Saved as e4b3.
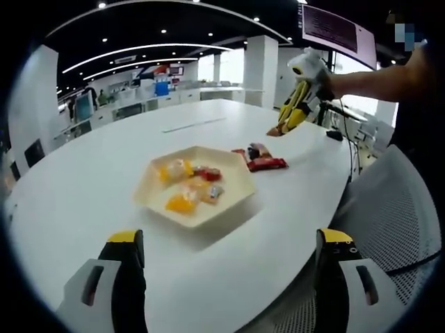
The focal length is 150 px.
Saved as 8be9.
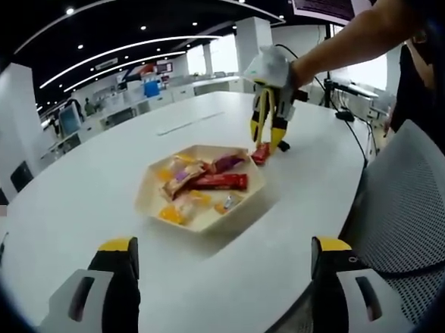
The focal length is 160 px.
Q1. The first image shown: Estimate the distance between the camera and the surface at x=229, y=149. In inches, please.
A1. 16.1

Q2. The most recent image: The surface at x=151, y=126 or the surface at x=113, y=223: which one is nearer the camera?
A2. surface at x=113, y=223

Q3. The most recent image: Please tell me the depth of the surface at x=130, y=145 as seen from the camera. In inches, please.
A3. 20.5

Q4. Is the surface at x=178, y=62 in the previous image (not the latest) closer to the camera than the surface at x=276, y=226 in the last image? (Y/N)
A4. N

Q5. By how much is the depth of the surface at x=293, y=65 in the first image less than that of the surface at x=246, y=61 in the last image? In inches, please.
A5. 150.6

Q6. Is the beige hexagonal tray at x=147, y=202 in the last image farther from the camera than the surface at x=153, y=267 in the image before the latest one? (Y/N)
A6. Y

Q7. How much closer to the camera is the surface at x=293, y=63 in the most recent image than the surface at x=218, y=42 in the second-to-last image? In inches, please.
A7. 149.5

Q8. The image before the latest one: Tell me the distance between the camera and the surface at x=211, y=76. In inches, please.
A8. 223.5

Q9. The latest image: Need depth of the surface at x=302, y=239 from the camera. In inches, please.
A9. 6.9

